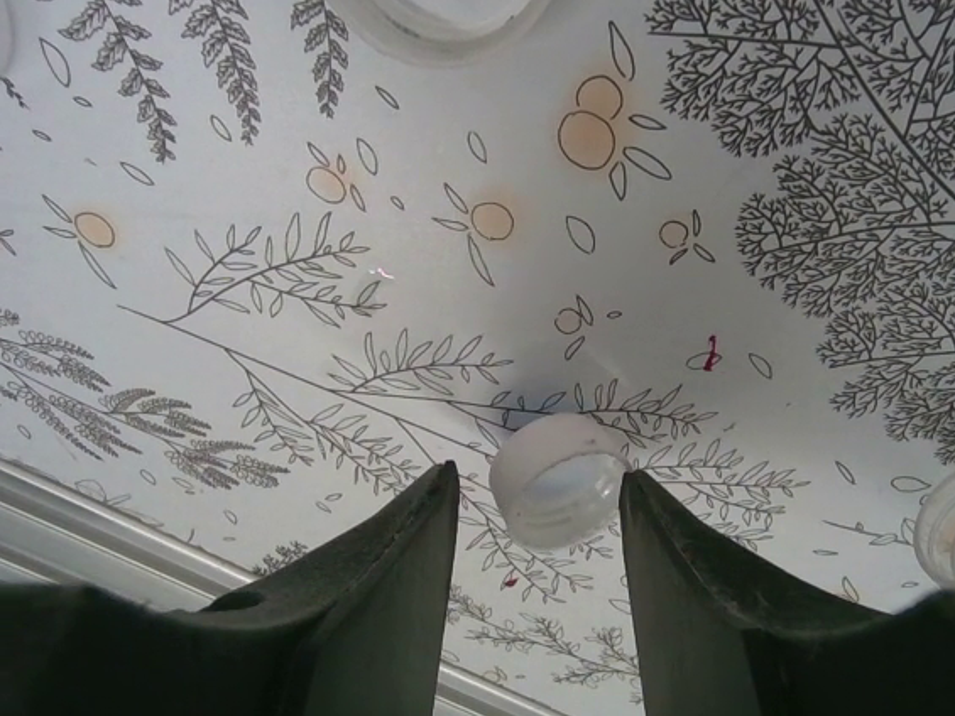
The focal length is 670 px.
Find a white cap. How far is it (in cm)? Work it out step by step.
Position in the image: (558, 473)
Edge pixels: (497, 504), (623, 455)
Size in the image = sqrt((623 - 497)^2 + (504 - 455)^2) = 135 px
Actual size: about 3.0 cm
Distance = focal length * actual size / size in the image = 670 * 3.0 / 135 = 14.9 cm
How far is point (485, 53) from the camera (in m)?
0.116
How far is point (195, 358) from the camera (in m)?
0.161
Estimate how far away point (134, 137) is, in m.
0.132
